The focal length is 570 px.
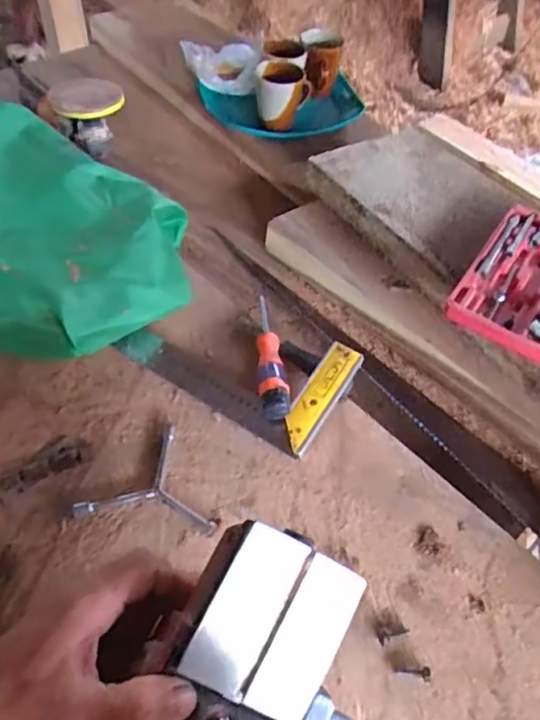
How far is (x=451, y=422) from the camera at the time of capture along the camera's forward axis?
0.68 m

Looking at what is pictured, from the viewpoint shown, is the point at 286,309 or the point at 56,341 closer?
the point at 56,341

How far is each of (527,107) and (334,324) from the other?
2329 millimetres

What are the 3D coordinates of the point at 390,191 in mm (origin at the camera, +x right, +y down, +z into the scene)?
(163, -228, 768)

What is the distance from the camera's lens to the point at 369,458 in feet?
1.89

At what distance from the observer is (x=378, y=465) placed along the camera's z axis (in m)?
0.57

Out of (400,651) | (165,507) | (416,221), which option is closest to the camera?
(400,651)

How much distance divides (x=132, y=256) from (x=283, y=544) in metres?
0.41

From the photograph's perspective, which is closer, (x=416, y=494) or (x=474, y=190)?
(x=416, y=494)

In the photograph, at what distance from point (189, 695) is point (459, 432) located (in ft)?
1.54

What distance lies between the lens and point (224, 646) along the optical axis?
0.30 metres

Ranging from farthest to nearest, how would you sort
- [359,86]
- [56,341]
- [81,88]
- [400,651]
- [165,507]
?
[359,86] > [81,88] > [56,341] > [165,507] > [400,651]

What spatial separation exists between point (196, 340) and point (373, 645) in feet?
1.19

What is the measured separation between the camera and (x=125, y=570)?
1.085ft

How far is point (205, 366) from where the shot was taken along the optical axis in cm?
62.6

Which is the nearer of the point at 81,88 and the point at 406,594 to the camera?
the point at 406,594

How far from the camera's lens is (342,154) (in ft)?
2.70

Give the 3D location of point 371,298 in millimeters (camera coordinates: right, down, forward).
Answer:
(127, -77, 705)

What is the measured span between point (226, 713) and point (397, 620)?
222 millimetres

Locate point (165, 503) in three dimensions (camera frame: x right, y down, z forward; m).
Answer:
(-0.096, 0.132, 0.523)

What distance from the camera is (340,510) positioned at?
54.0cm

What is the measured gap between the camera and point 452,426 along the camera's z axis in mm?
682

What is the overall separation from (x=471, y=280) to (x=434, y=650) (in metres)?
0.38
